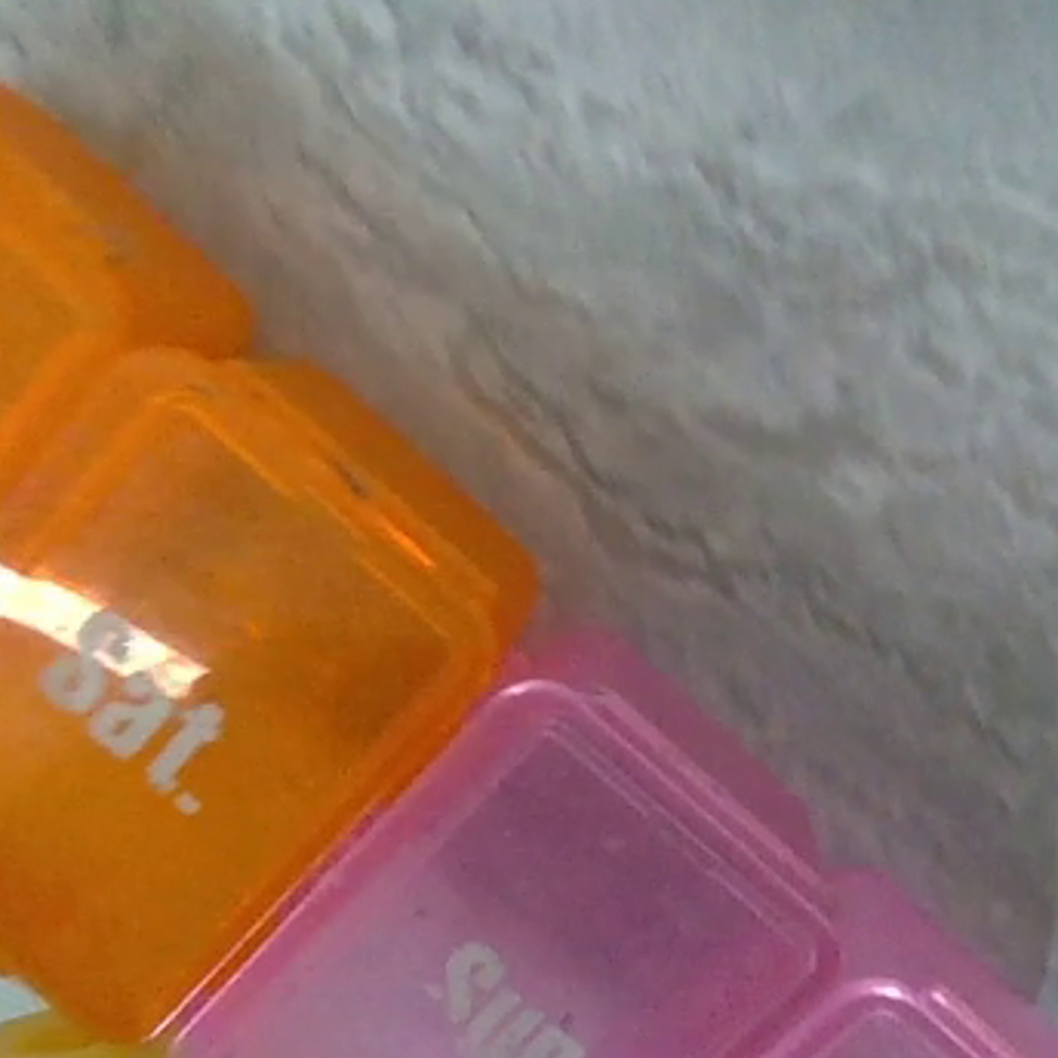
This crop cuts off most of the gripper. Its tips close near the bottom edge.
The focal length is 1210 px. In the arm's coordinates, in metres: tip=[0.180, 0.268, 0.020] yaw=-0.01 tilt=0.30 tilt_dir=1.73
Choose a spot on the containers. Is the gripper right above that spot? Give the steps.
Containers: at (481, 878)
Where the gripper would land: (712, 1025)
Gap right in the picture ≈ -0.012 m
Gap up in the picture ≈ 0.020 m
Picture right, in the arm's axes = (cos(yaw), sin(yaw)) = (cos(-0.01), sin(-0.01)) = (1.000, -0.010)
Picture up, in the arm's axes = (-sin(yaw), cos(yaw)) = (0.010, 1.000)
Move = gap right · picture right + gap up · picture up = -0.012 · (1.000, -0.010) + 0.020 · (0.010, 1.000) = (-0.012, 0.020) m
Target = tip + move = (0.180, 0.268) + (-0.012, 0.020) = (0.168, 0.288) m
Length of the move = √((-0.012)² + 0.020²) = 0.023 m
Lined up (within 0.02 m)? 0.023 ≥ 0.02, so no
